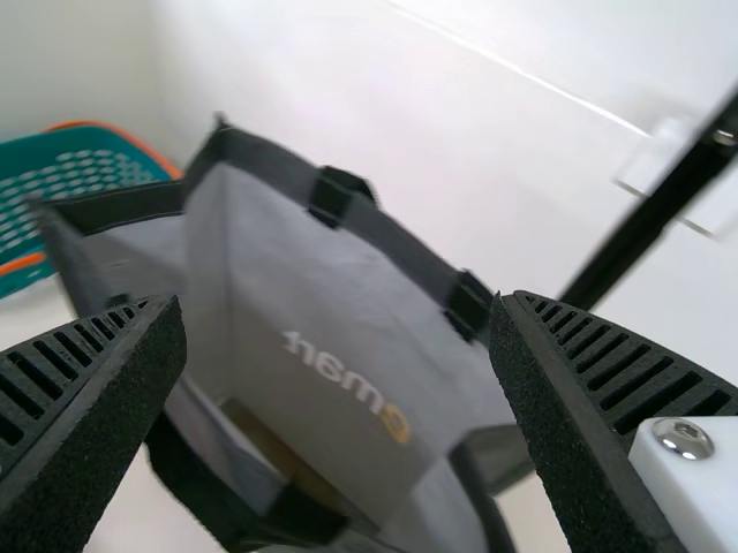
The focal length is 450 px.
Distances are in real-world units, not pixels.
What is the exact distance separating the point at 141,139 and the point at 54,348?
1021 millimetres

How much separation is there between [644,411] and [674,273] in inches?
19.05

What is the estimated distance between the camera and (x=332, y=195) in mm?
291

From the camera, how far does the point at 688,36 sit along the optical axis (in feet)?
1.233

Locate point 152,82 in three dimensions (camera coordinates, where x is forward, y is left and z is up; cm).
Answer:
(90.1, 43.6, 38.8)

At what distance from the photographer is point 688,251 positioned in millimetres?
450

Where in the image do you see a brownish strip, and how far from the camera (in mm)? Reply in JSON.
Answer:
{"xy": [272, 445], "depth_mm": 555}

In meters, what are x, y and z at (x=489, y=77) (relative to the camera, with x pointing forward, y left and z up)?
(0.489, -0.130, 0.215)

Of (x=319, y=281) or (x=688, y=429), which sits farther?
(x=319, y=281)

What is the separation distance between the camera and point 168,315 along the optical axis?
0.350ft

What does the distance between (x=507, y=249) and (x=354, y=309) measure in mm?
320

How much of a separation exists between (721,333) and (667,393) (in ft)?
1.678

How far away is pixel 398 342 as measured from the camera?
33.0cm

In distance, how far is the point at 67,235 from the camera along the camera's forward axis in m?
0.228

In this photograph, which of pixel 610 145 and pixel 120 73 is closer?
pixel 610 145

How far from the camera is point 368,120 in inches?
24.78

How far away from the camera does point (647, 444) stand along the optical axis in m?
0.061

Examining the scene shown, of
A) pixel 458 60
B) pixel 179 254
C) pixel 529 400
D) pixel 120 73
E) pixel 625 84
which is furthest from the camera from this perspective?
pixel 120 73
